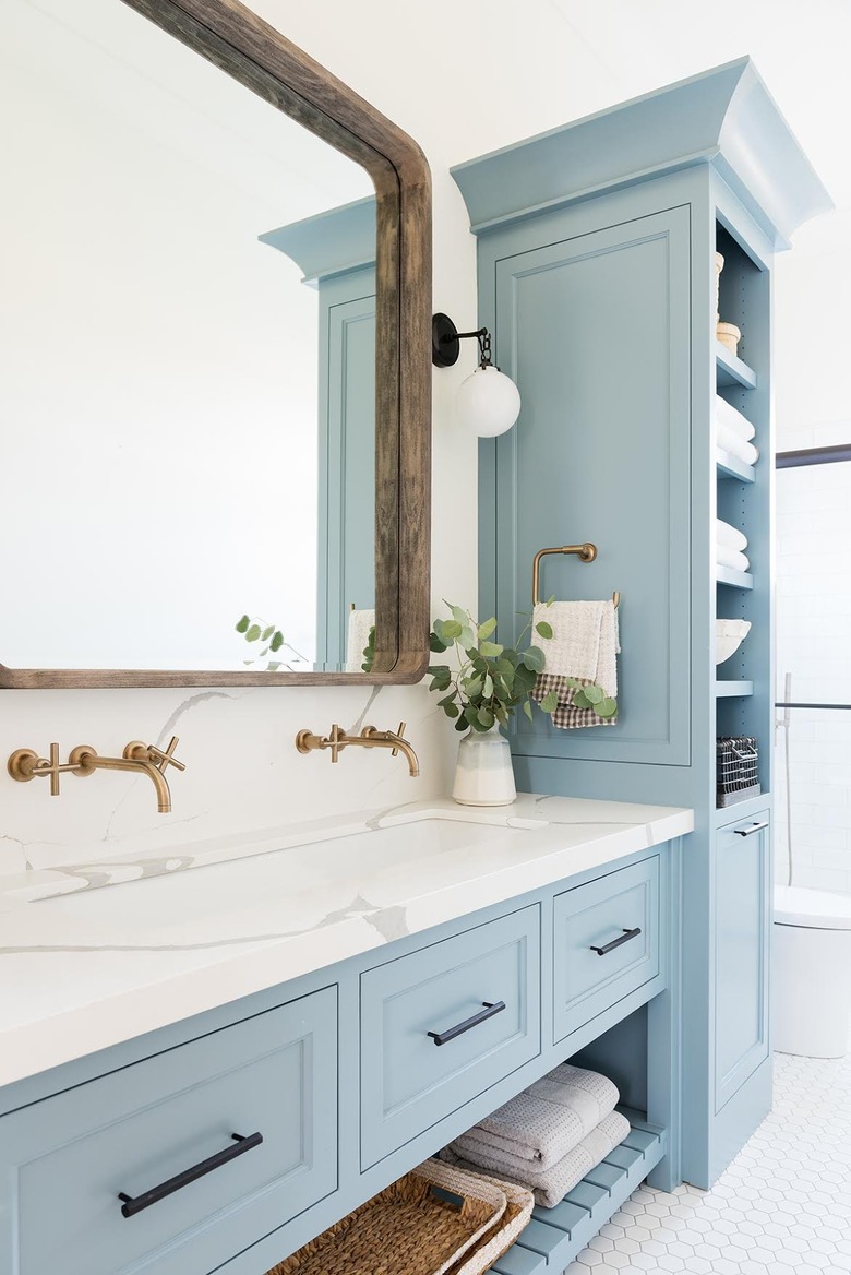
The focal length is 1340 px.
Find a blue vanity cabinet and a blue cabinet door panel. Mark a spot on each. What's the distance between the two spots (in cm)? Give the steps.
Blue vanity cabinet: at (651, 493), depth ≈ 294.6 cm
Blue cabinet door panel: at (604, 463), depth ≈ 301.7 cm
Offset in the image plane ≈ 12.1 cm
Depth offset = 301.7 − 294.6 = 7.1 cm
Straight-line distance = √(offset in the image plane² + depth offset²) = √(12.1² + 7.1²) = 14.0 cm
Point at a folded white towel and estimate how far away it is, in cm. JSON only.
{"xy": [560, 1170], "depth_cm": 260.5}
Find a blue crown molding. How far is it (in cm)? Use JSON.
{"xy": [654, 150], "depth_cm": 287.6}
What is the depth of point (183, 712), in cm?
242.0
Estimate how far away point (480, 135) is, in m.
3.224
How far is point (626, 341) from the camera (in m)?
2.990
